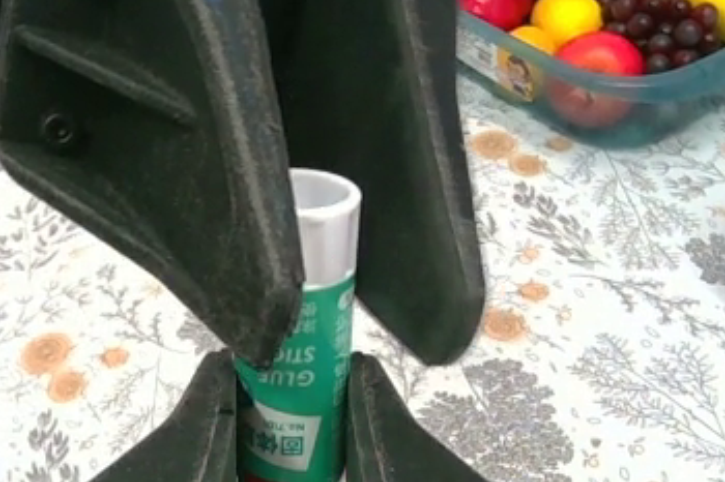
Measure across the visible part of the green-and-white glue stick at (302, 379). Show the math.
Actual size ≈ 1.7 cm
Opposite edges: (238, 375), (345, 382)
Size in the image = √((345 - 238)² + (382 - 375)²) = 107 px
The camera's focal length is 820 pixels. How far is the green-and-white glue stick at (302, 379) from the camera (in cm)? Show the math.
Depth = focal length × actual size / size in the image = 820 × 1.7 / 107 = 13.0 cm
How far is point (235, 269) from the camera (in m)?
0.105
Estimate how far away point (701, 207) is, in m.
0.613
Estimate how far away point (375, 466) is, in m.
0.094
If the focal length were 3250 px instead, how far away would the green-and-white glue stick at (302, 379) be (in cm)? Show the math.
Depth = focal length × actual size / size in the image = 3250 × 1.7 / 107 = 51.6 cm
